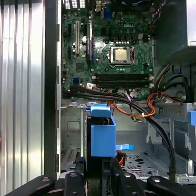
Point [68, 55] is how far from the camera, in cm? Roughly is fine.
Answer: 43cm
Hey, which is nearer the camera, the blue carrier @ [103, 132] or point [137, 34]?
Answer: The blue carrier @ [103, 132]
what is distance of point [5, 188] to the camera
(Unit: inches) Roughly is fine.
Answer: 17in
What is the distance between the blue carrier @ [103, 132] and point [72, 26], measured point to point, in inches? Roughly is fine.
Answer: 15in
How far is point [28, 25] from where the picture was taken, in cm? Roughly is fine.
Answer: 45cm
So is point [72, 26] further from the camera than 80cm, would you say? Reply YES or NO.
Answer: NO
